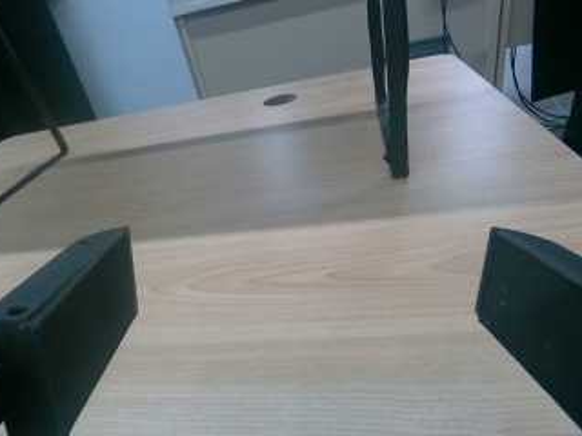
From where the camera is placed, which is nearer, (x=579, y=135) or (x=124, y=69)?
(x=579, y=135)

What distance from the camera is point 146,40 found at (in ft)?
5.319

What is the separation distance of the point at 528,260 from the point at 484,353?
0.323 ft

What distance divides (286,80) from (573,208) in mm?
1535

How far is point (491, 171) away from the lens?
0.284 meters

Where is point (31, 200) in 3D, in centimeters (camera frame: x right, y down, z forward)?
(-28.3, -1.9, 41.5)

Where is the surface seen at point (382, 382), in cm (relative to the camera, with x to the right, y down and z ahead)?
(3.7, 6.7, 16.2)

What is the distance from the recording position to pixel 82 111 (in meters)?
1.614

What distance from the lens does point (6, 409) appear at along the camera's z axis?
59mm

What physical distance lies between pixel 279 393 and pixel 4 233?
331mm

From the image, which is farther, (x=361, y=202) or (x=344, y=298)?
(x=361, y=202)

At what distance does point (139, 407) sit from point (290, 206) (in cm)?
17.1

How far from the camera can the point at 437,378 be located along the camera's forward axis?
0.522 feet

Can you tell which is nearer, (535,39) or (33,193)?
(33,193)

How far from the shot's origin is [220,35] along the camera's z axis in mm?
1584

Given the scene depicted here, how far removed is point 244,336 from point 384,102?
1.071 feet

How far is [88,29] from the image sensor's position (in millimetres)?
1625

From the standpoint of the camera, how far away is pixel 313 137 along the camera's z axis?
0.410m

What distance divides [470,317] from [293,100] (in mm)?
420

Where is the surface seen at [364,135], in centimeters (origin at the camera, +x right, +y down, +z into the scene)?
(7.1, -8.0, 38.7)

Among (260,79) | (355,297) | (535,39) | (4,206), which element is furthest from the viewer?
(260,79)

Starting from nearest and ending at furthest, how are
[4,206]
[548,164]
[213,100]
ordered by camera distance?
[548,164], [4,206], [213,100]

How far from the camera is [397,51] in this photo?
24.3 centimetres
